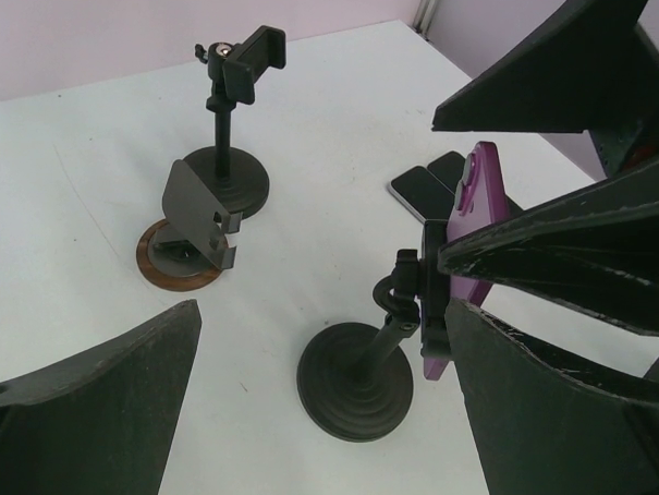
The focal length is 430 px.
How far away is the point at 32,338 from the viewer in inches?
14.63

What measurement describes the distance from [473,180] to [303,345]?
0.274 m

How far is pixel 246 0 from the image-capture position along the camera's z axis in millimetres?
617

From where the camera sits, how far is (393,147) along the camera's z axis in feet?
2.038

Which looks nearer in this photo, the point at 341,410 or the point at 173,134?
the point at 341,410

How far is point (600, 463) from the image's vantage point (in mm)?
67

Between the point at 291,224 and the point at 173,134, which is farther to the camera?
the point at 173,134

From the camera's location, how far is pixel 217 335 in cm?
40.9

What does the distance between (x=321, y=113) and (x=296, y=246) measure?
246 mm

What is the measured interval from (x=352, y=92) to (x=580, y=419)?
2.187 feet

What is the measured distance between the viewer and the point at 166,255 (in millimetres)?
433

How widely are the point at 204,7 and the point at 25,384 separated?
633 millimetres

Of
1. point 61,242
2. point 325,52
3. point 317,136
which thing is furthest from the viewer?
point 325,52

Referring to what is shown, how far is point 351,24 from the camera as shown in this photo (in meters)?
0.783

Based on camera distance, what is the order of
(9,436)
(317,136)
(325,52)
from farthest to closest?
(325,52) > (317,136) > (9,436)

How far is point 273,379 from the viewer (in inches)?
15.59

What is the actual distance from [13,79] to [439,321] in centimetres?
57.6

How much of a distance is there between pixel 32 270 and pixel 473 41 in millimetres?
822

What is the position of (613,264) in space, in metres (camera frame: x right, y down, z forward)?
(0.097, 0.006, 0.145)

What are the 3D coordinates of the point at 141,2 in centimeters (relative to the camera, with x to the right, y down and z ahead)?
(-23.8, -30.8, 53.0)

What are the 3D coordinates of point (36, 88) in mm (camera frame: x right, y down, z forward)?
(-369, -200, 529)

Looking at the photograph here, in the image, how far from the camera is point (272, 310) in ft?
1.431

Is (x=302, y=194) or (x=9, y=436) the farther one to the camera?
(x=302, y=194)
